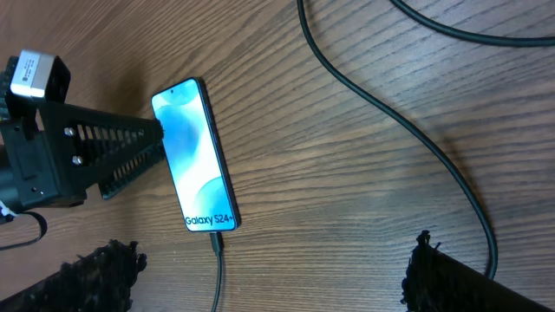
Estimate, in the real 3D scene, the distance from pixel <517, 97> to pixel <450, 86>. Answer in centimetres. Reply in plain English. Looks like 3.6 centimetres.
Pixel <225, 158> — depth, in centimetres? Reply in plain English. The camera is 28.4 centimetres from pixel <225, 158>.
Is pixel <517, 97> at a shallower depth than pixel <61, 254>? Yes.
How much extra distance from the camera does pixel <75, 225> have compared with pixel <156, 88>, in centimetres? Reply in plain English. It's 15.0 centimetres deeper.
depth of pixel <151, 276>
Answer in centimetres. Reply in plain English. About 38.6 centimetres from the camera.
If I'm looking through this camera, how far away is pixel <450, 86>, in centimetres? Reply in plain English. Roughly 18.3 centimetres from the viewpoint.
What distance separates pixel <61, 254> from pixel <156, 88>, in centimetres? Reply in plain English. Best guess: 41.5 centimetres.
